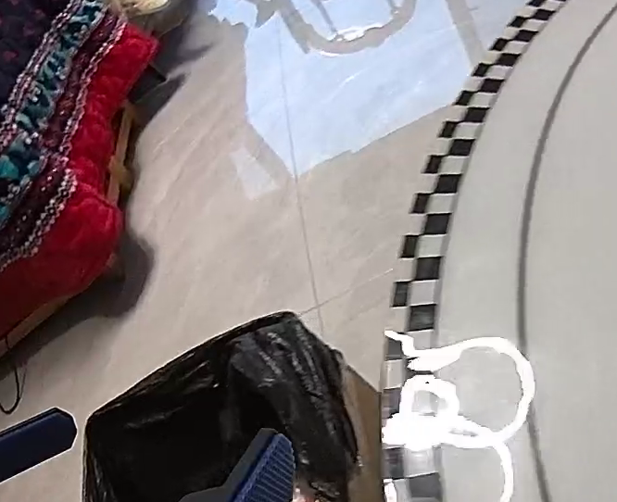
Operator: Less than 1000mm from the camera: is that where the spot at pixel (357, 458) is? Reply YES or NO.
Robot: YES
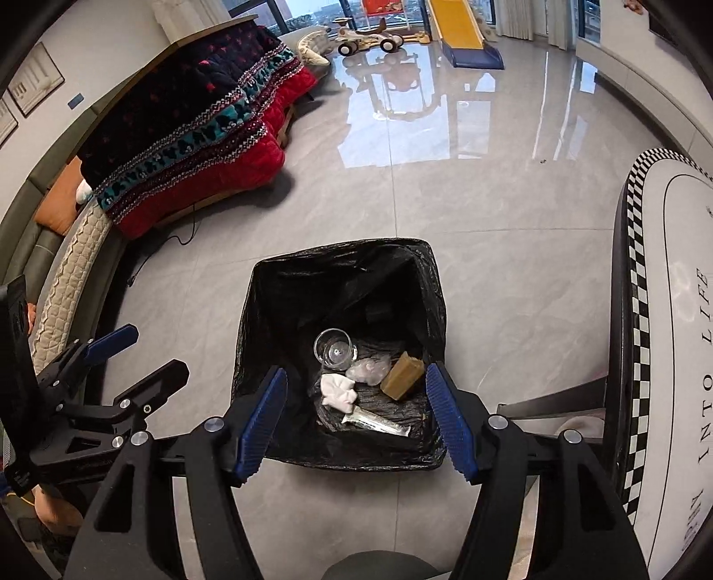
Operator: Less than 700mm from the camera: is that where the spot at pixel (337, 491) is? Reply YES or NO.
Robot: YES
